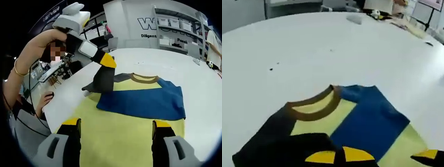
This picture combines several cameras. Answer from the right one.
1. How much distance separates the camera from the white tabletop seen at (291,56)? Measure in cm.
41.6 centimeters
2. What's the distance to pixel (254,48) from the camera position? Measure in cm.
44.0 centimeters
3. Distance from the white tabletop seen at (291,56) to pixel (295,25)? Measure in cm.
31.5 centimeters
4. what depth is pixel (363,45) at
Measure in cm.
54.4 centimeters
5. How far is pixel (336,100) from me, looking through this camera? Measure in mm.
303 millimeters
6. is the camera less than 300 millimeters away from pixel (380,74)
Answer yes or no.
no
